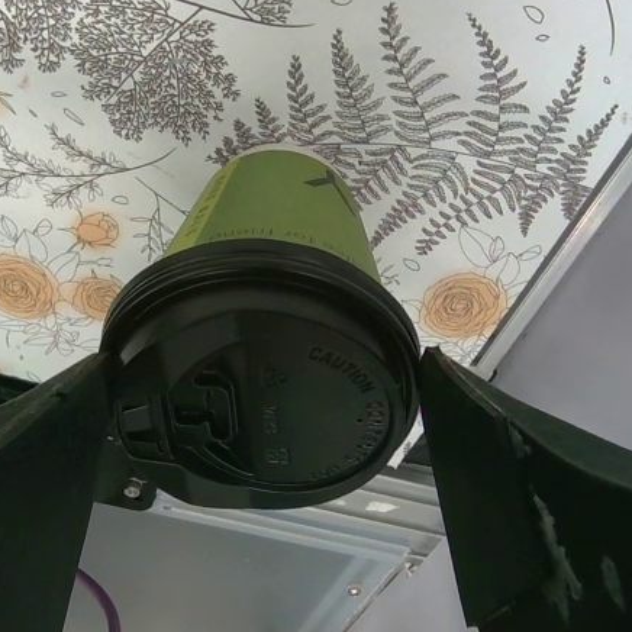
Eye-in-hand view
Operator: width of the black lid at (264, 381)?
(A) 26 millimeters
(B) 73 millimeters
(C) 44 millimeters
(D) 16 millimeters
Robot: (B) 73 millimeters
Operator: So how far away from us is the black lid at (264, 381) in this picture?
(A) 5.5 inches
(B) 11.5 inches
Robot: (A) 5.5 inches
